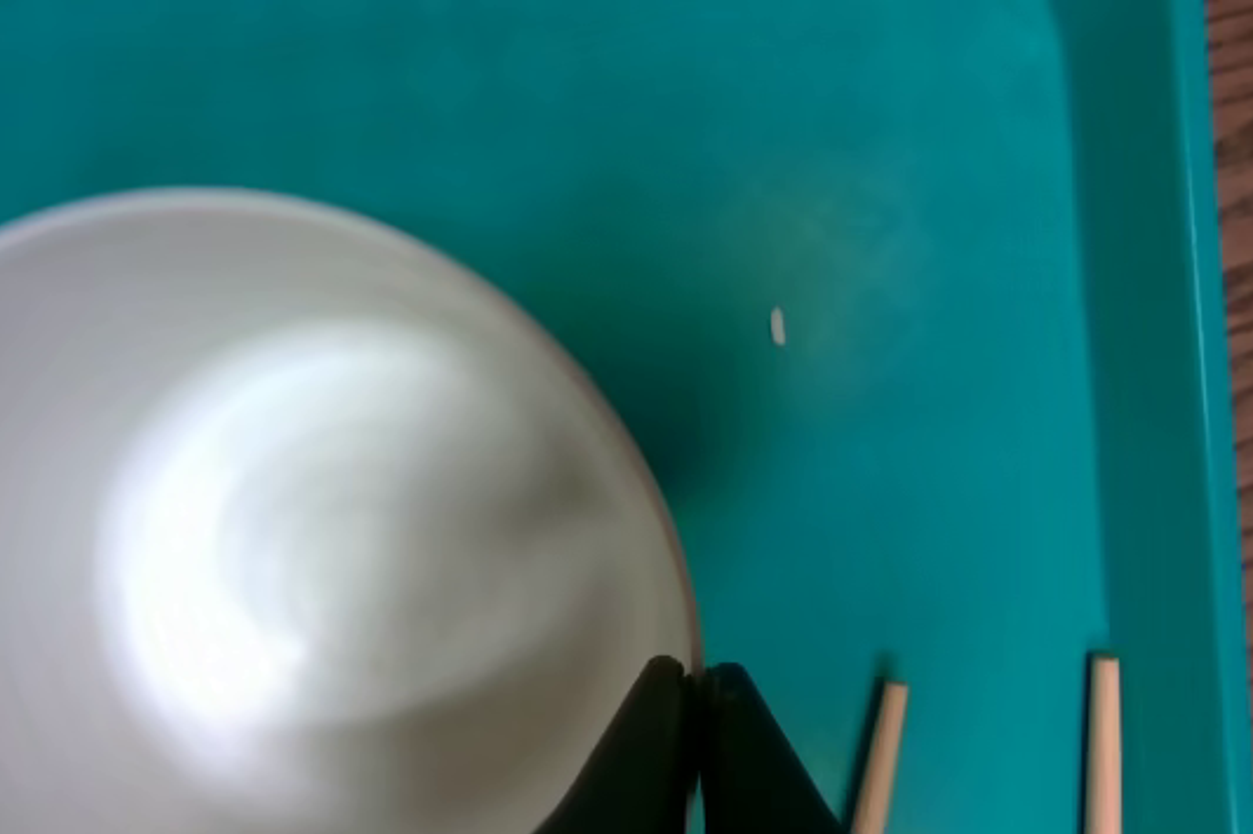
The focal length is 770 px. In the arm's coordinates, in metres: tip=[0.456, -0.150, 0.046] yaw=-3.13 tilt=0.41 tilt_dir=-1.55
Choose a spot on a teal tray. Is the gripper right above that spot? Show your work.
Teal tray: at (901, 167)
Going straight down, the gripper lands at: (692, 641)
Error right in the image ~ 0.036 m
Error up in the image ~ 0.079 m
Image right, in the arm's axes = (cos(yaw), sin(yaw)) = (cos(-3.13), sin(-3.13)) = (-1.000, -0.012)
Image up, in the arm's axes = (-sin(yaw), cos(yaw)) = (0.012, -1.000)
Move = error right * image right + error up * image up = 0.036 * (-1.000, -0.012) + 0.079 * (0.012, -1.000) = (-0.035, -0.079) m
Target = tip + move = (0.456, -0.150) + (-0.035, -0.079) = (0.421, -0.229) m
Distance to move = sqrt((-0.035)**2 + (-0.079)**2) = 0.086 m
Lined up (within 0.02 m)? 0.086 >= 0.02, so no
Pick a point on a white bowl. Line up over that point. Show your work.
White bowl: at (316, 595)
Going straight down, the gripper lands at: (692, 641)
Error right in the image ~ -0.064 m
Error up in the image ~ 0.003 m
Image right, in the arm's axes = (cos(yaw), sin(yaw)) = (cos(-3.13), sin(-3.13)) = (-1.000, -0.012)
Image up, in the arm's axes = (-sin(yaw), cos(yaw)) = (0.012, -1.000)
Move = error right * image right + error up * image up = -0.064 * (-1.000, -0.012) + 0.003 * (0.012, -1.000) = (0.064, -0.002) m
Target = tip + move = (0.456, -0.150) + (0.064, -0.002) = (0.520, -0.152) m
Distance to move = sqrt(0.064**2 + (-0.002)**2) = 0.064 m
Already lined up (within 0.02 m)? 0.064 >= 0.02, so no
